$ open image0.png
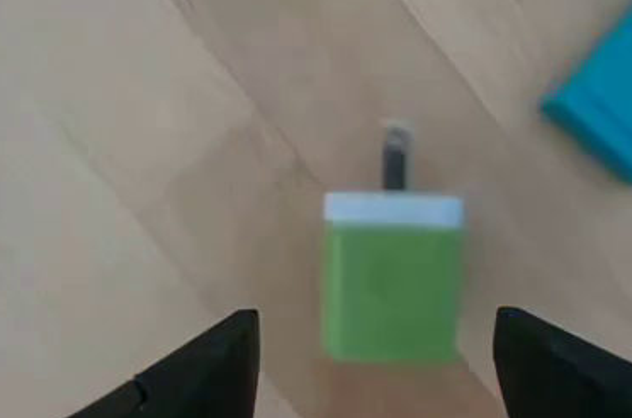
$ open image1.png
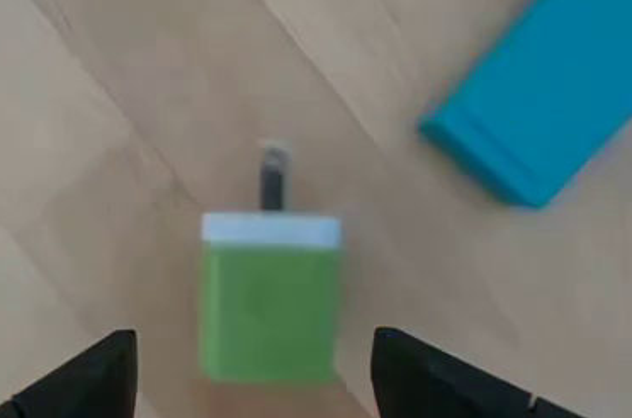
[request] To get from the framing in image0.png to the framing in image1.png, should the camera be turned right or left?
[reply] right
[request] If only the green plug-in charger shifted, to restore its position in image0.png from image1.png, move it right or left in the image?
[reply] right
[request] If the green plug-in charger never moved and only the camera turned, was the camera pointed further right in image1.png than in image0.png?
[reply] yes
